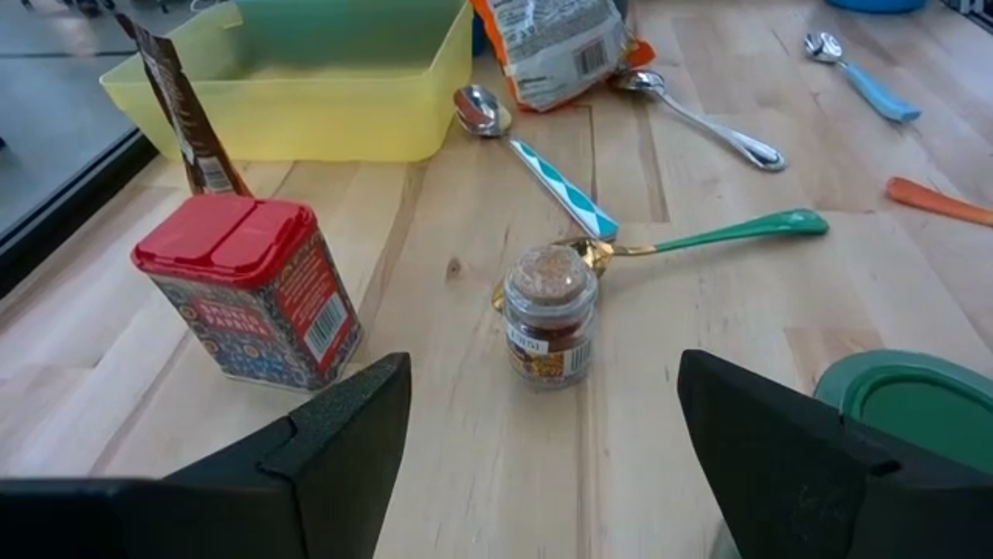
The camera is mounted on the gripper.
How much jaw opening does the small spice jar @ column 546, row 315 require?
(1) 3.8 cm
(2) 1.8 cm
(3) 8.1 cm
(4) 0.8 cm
1
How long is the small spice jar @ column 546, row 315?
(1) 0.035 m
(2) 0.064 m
2
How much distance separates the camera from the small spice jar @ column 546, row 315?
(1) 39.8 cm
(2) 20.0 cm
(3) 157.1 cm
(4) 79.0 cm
2
